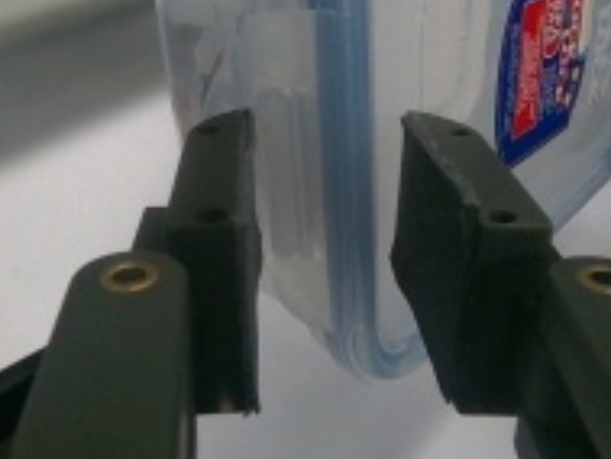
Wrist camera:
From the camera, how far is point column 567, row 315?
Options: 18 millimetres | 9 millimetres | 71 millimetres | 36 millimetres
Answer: 71 millimetres
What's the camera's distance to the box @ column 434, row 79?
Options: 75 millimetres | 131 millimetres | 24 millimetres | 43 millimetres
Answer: 131 millimetres
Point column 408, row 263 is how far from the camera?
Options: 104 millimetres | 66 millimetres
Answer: 104 millimetres
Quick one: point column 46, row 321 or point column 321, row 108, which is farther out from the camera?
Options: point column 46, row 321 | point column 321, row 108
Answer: point column 46, row 321
